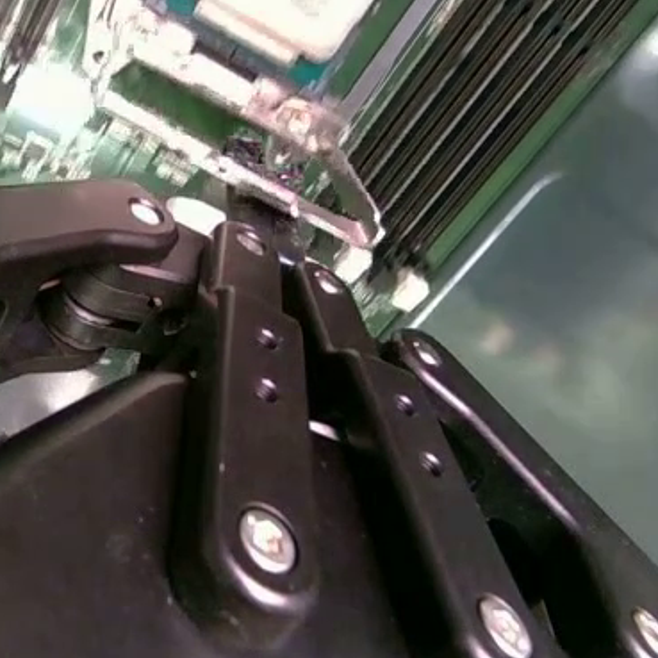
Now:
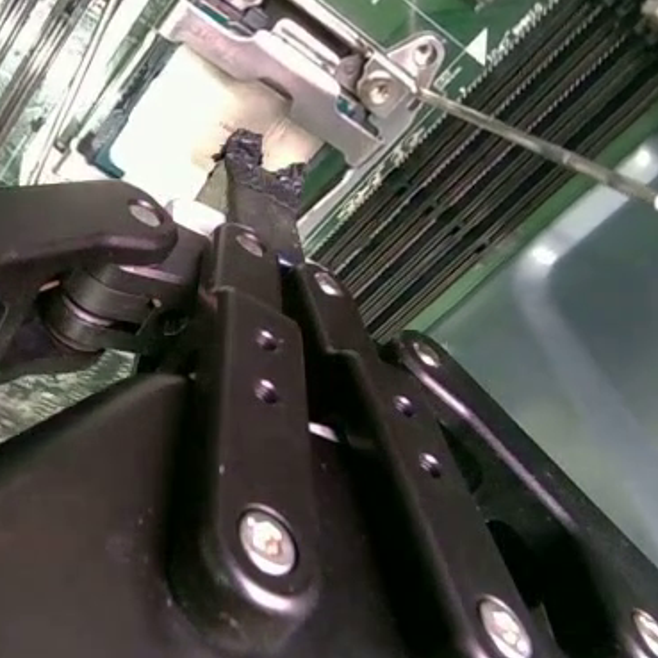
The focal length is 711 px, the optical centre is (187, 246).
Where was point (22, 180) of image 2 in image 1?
[91, 25]
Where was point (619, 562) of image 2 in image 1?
on the gripper
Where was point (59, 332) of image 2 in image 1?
on the gripper
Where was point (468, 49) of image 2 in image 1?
out of view
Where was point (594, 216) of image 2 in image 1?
out of view
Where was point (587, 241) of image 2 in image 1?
out of view
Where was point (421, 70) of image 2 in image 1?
out of view
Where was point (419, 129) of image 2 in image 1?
out of view
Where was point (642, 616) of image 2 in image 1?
on the gripper
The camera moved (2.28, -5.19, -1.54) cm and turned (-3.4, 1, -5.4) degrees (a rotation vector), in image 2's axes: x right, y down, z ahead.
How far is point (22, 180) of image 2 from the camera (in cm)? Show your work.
In image 1: (91, 25)
Lens distortion: small
With the camera's turn undone = (91, 25) rotated by (3.4, -1, 5.4) degrees = (100, -32)
Parallax in y = -32 − 180 = -212 px
Pixels from centre = -32 − 246 = -278 px
Depth = (focal length × move down − pixels from centre × move ahead) / parallax = (711 × (-5.19) − (-278) × (-1.54)) / (-212) = (-3690.09 − 428.12) / (-212) = -4118.21 / (-212) = 19.4 cm
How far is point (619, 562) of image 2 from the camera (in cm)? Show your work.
In image 1: it moves with the camera, so can't triangulate
Depth ≈ 8.7 cm
